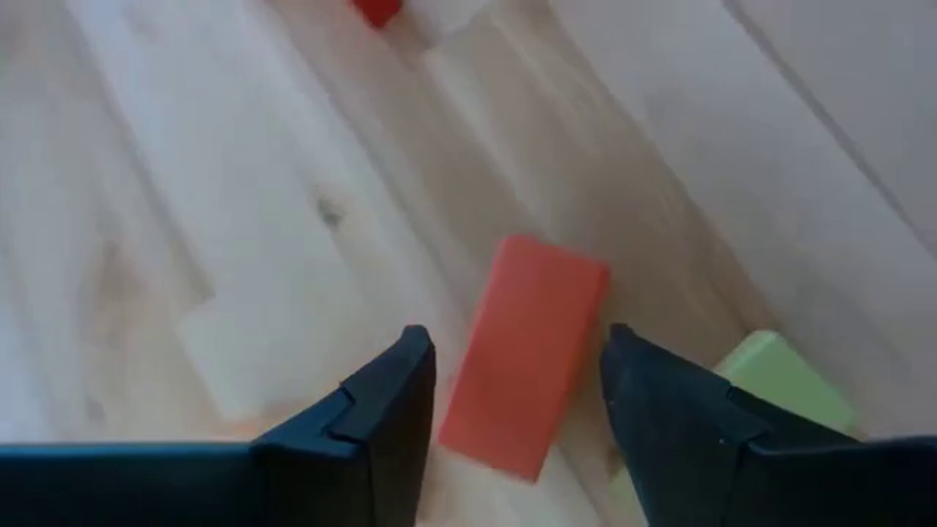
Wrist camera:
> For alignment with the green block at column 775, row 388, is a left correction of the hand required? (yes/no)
no
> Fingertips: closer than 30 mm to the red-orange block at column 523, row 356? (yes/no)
yes
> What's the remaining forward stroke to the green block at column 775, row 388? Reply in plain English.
For the fingertips to be even with the green block at column 775, row 388, the arm must advance 11 mm.
